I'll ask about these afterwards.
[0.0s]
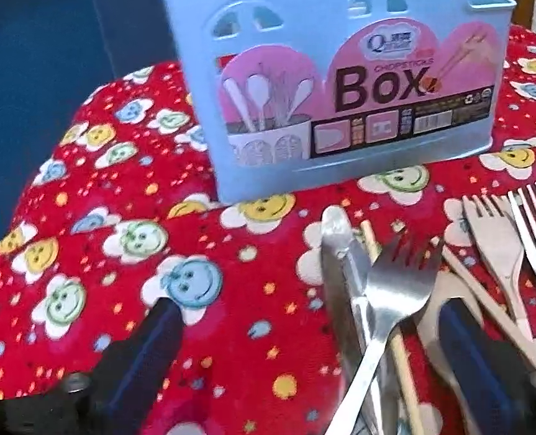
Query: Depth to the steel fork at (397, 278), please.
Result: approximately 14.0 cm
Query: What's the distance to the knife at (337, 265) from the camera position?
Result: approximately 16.8 cm
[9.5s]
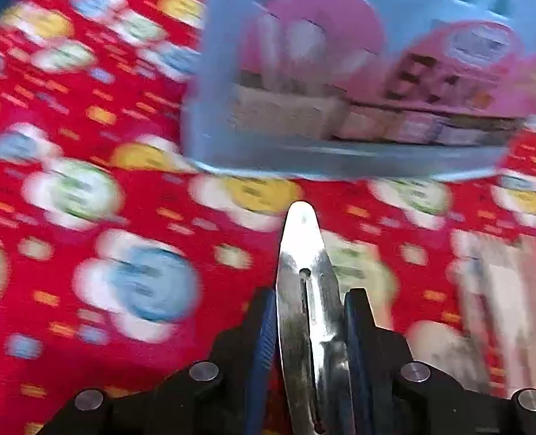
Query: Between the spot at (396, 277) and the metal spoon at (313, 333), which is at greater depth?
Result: the spot at (396, 277)
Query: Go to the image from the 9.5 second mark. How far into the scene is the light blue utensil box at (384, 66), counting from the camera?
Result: approximately 12.8 cm
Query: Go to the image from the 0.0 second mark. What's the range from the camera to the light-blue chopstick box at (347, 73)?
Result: approximately 17.0 cm
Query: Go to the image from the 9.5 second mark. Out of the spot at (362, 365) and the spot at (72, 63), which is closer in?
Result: the spot at (362, 365)
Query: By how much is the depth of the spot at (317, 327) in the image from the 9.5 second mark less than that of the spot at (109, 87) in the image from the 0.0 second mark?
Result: 29.1 cm
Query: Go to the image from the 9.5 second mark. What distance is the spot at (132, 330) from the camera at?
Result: approximately 11.7 cm
